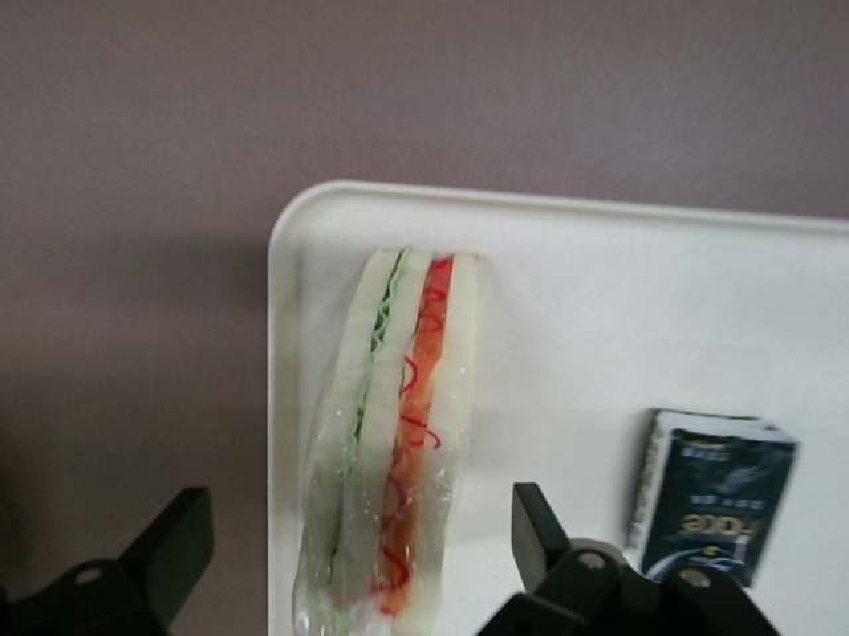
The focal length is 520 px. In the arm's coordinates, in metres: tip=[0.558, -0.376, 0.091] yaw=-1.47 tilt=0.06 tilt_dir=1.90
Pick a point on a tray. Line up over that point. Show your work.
Tray: at (620, 310)
Spot straight below the gripper: (391, 483)
Offset right in the picture ~ 0.094 m
Offset up in the picture ~ 0.045 m
Picture right, in the arm's axes = (cos(yaw), sin(yaw)) = (cos(-1.47), sin(-1.47)) = (0.101, -0.995)
Picture up, in the arm's axes = (-sin(yaw), cos(yaw)) = (0.995, 0.101)
Move = offset right * picture right + offset up * picture up = 0.094 * (0.101, -0.995) + 0.045 * (0.995, 0.101) = (0.054, -0.089) m
Target = tip + move = (0.558, -0.376) + (0.054, -0.089) = (0.612, -0.465) m
Length of the move = sqrt(0.054**2 + (-0.089)**2) = 0.104 m
Already lined up (within 0.02 m)? 0.104 >= 0.02, so no
